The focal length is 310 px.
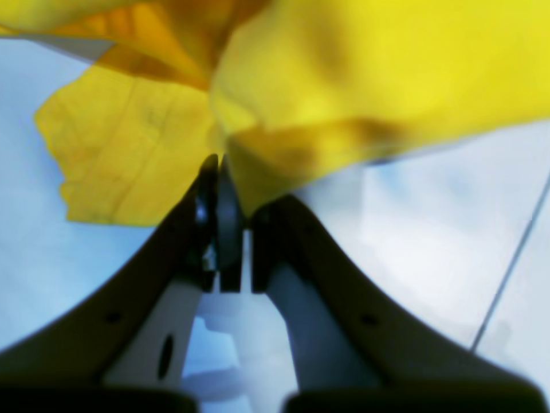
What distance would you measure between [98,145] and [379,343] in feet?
0.483

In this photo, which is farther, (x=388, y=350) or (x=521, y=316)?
(x=521, y=316)

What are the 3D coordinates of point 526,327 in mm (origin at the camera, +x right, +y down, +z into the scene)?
(108, 52, 147)

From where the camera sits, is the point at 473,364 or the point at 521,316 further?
the point at 521,316

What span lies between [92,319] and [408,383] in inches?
2.07

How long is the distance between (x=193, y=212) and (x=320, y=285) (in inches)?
1.59

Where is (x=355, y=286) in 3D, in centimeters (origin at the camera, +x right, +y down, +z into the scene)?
(1.6, 1.7, 6.8)

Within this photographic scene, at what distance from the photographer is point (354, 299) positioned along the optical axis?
2.53 inches

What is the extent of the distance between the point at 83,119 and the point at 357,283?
145 millimetres

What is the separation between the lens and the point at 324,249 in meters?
0.079

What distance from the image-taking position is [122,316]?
55 millimetres

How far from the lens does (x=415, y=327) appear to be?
0.195ft

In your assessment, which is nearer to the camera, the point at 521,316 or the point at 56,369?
the point at 56,369

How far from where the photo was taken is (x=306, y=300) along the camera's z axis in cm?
7.2

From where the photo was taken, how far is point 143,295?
0.197 feet

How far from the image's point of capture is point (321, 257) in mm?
75

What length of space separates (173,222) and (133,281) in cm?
2.3

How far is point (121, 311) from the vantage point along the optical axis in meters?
0.056

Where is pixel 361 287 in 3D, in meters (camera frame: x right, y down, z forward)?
(0.018, 0.017, 0.068)

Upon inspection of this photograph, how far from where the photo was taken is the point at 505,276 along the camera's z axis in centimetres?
14.3
